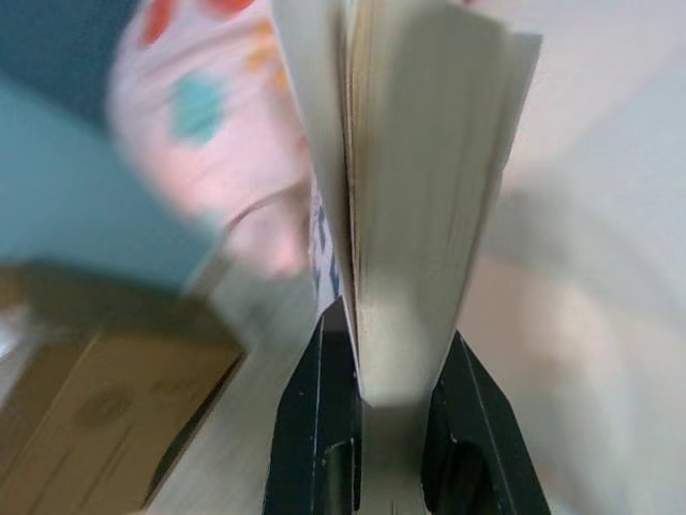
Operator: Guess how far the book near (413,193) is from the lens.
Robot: around 6.0 cm
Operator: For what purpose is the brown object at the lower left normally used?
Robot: It is a cardboard box, which is normally used for storing or transporting goods.
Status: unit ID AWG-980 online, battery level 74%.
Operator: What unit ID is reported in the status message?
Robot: The reported unit ID is AWG-980.
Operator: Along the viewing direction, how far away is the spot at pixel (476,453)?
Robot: around 6.4 cm
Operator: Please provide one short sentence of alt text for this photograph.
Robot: A black gripper holds an object with pale pages above a blurred background containing a brown box and pink patterned fabric.
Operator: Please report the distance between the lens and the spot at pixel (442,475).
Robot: around 6.8 cm
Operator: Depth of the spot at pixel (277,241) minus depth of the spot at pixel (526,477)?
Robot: around 32.5 cm
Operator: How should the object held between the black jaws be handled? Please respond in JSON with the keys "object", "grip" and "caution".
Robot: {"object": "book", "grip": "firm but gentle, keeping the pages together", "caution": "avoid bending or tearing the pages"}
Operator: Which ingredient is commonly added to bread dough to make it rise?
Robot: Yeast
